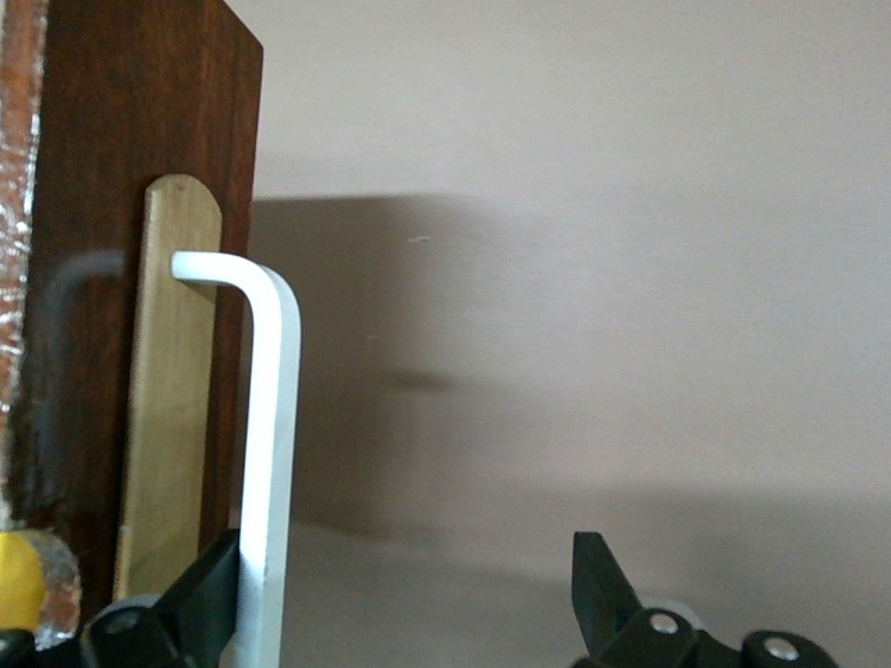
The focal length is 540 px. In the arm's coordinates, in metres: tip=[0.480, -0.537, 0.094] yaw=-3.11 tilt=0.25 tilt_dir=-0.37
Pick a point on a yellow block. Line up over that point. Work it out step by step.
Yellow block: pixel (32, 594)
Spot straight below the gripper: (477, 468)
Gap right in the image: about -0.075 m
Gap up in the image: about 0.003 m
Image right, in the arm's axes = (cos(yaw), sin(yaw)) = (cos(-3.11), sin(-3.11)) = (-1.000, -0.032)
Image up, in the arm's axes = (-sin(yaw), cos(yaw)) = (0.032, -1.000)
Move = gap right * image right + gap up * image up = -0.075 * (-1.000, -0.032) + 0.003 * (0.032, -1.000) = (0.075, -0.001) m
New position = tip + move = (0.480, -0.537) + (0.075, -0.001) = (0.555, -0.538) m
Length of the move = sqrt(0.075^2 + (-0.001)^2) = 0.075 m
Lined up before moving (within 0.02 m)? 0.075 >= 0.02, so no
